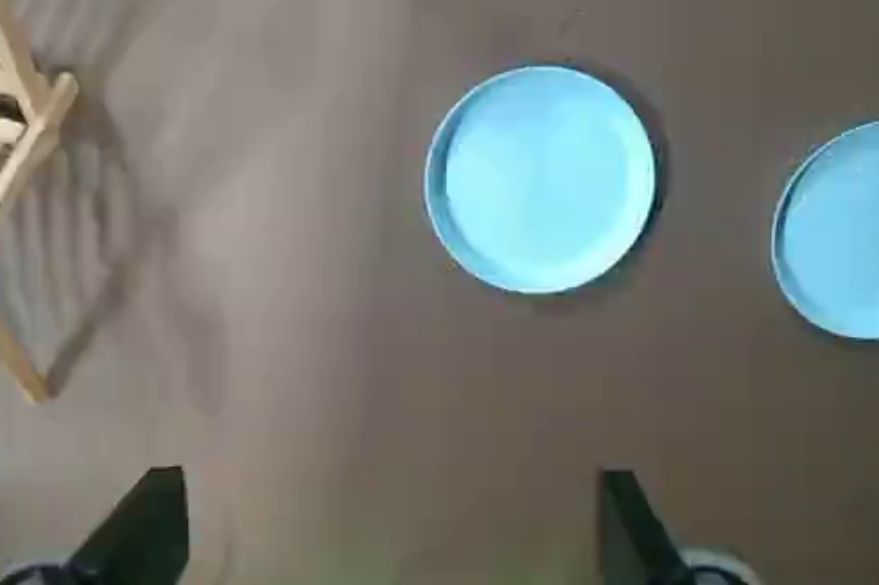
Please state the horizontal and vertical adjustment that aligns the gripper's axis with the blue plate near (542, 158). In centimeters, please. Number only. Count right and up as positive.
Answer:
[9.6, 6.7]
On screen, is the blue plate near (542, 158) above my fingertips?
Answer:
yes
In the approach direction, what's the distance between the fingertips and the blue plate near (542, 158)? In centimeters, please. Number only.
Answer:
42.8
